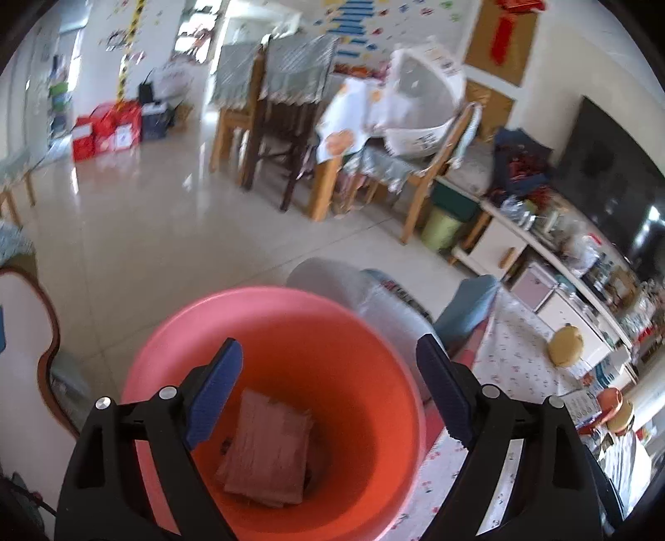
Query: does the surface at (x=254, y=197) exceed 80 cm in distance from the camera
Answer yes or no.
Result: Yes.
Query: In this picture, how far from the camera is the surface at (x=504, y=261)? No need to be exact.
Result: 117 cm.
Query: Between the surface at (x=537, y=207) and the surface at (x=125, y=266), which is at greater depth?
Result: The surface at (x=537, y=207).
